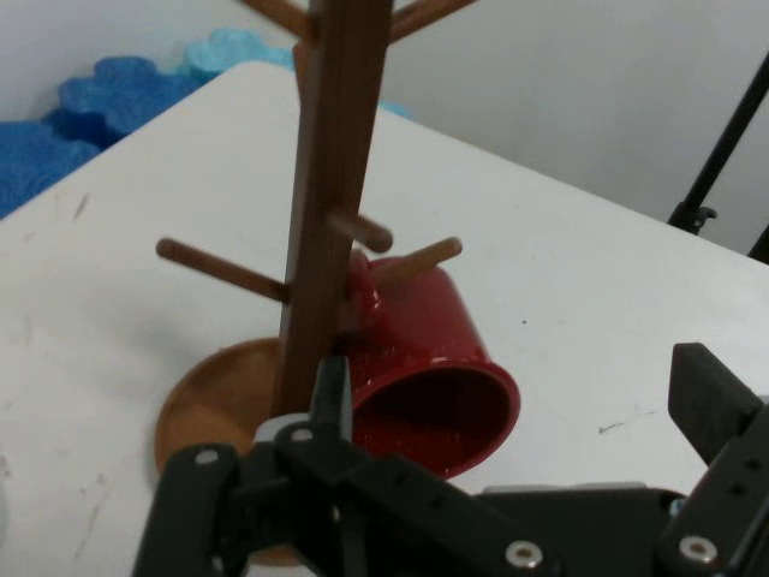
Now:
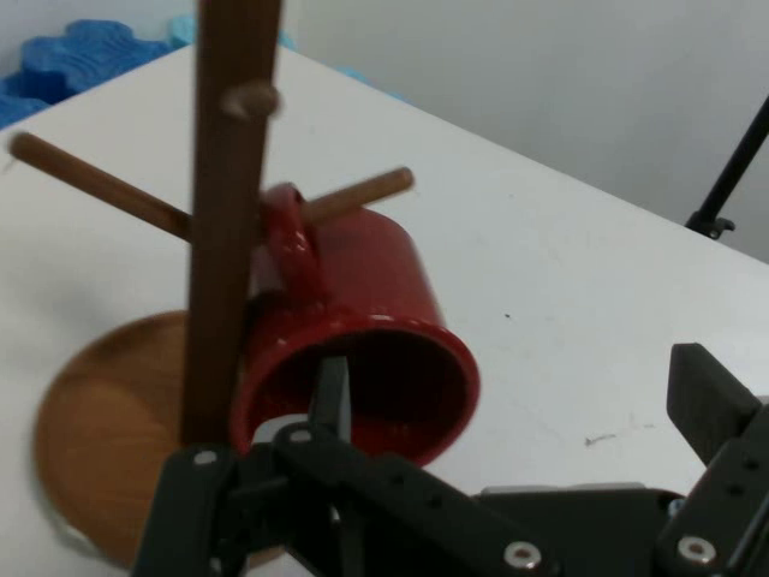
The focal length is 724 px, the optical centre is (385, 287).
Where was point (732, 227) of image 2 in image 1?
[714, 216]
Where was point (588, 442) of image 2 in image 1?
[601, 431]
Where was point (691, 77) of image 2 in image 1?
[671, 70]
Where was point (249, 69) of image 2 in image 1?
[347, 187]
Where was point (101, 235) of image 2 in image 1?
[169, 273]
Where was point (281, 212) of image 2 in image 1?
[359, 277]
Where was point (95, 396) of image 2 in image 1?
[194, 421]
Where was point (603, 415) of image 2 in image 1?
[612, 405]
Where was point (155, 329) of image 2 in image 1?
[234, 360]
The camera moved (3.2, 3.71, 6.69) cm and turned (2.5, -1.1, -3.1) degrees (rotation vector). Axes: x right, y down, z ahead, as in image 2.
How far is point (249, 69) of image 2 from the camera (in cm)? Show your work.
Match in image 1: (347, 187)
Lens distortion: small
With the camera's turn undone = (347, 187) rotated by (-2.5, 1.1, 3.1) degrees = (366, 218)
Parallax in y = 218 - 69 = 149 px
Pixels from centre = 218 - 287 = -69 px
Depth = (focal length * move down - pixels from centre * move ahead) / parallax = (724 * 3.71 - (-69) * 6.69) / 149 = (2686.04 - (-461.61)) / 149 = 3147.65 / 149 = 21.1 cm
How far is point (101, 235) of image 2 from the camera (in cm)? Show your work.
Match in image 1: (169, 273)
Lens distortion: small
With the camera's turn undone = (169, 273) rotated by (-2.5, 1.1, 3.1) degrees = (184, 293)
Parallax in x = 184 - 101 = 83 px
Pixels from centre = 184 - 385 = -201 px
Depth = (focal length * move right - pixels from centre * move ahead) / parallax = (724 * 3.2 - (-201) * 6.69) / 83 = (2316.8 - (-1344.69)) / 83 = 3661.49 / 83 = 44.1 cm
